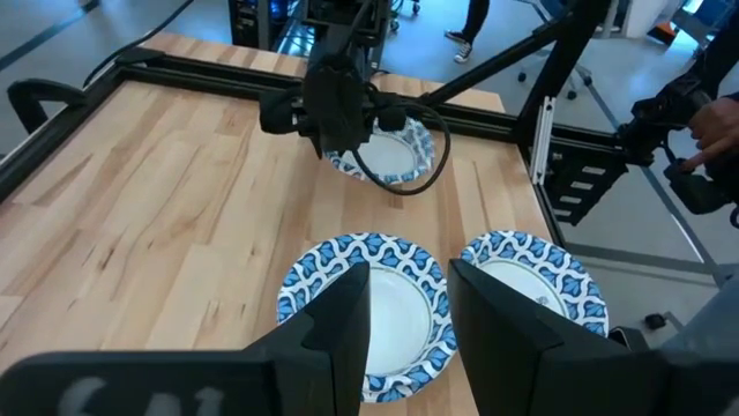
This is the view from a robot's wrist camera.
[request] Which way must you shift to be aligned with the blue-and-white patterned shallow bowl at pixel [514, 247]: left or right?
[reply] Right.
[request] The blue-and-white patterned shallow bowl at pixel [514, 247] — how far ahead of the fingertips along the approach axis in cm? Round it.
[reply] About 36 cm.
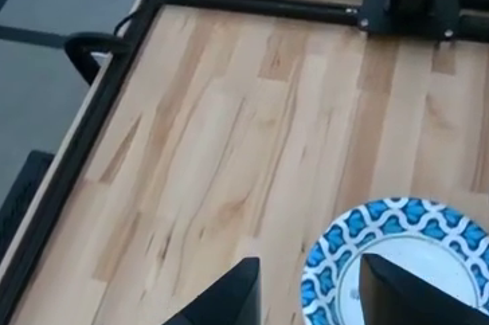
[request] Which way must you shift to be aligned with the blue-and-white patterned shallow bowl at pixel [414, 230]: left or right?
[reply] Right.
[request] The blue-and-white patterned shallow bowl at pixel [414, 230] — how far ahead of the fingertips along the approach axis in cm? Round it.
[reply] About 30 cm.
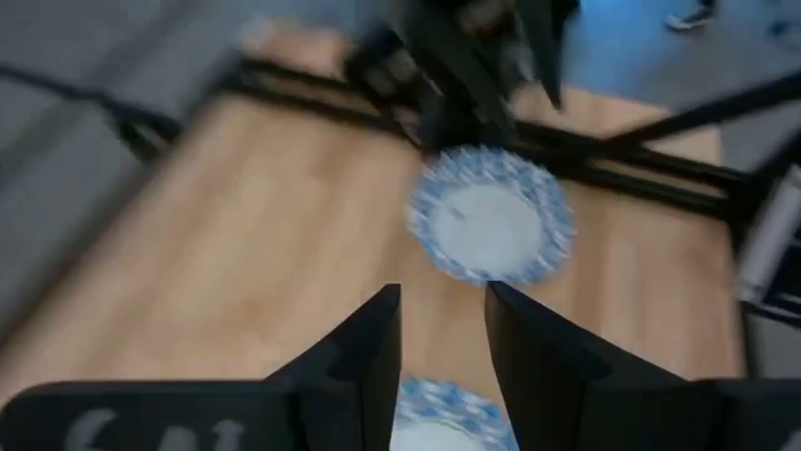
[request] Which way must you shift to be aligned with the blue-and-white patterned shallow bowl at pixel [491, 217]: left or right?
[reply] Right.
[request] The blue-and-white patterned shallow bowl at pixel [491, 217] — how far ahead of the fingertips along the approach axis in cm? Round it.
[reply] About 38 cm.
